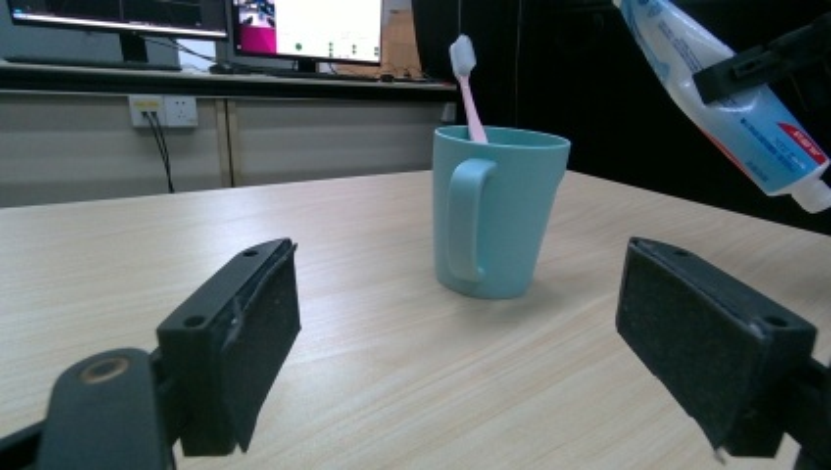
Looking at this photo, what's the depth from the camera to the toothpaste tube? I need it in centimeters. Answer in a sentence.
The camera is 27.8 cm from the toothpaste tube.
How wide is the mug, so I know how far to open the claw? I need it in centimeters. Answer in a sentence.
I'd put it at 7.1 cm.
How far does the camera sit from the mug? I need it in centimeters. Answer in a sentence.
The camera is 23.8 cm from the mug.
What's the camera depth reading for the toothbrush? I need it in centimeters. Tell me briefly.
Roughly 30.8 cm from the viewpoint.
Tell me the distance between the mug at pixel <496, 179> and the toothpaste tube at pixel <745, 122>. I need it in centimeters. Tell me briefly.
Somewhere around 18.2 cm.
